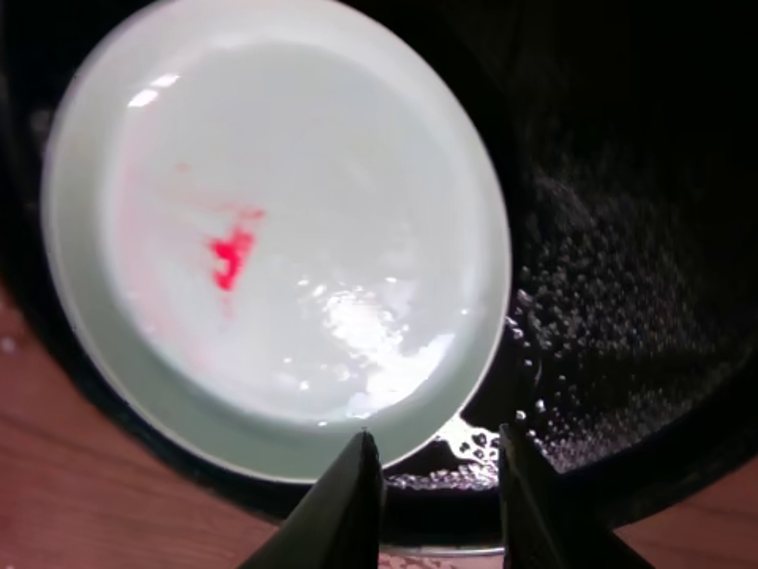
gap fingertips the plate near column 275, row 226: 13.5 centimeters
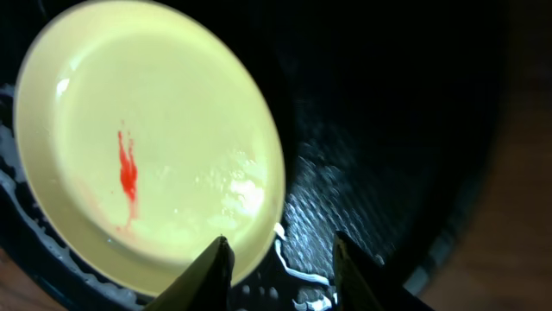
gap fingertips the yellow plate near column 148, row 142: 12.2 centimeters
